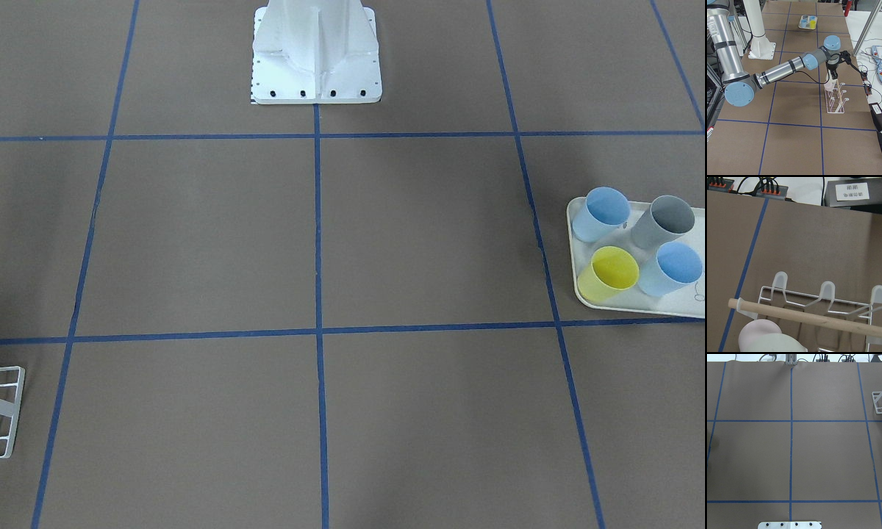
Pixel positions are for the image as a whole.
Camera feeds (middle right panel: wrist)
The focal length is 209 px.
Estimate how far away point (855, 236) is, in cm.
47.1
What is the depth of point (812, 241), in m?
0.481
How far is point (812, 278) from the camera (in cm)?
46.0
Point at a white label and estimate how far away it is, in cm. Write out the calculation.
Location: (851, 191)
Endpoints: (836, 193), (868, 190)
Apparent span = sqrt((868 - 836)**2 + (193 - 190)**2) = 32 px
Actual span ~ 8.0 cm
Distance from the camera = focal length * actual span / apparent span = 209 * 8.0 / 32 = 52.2 cm
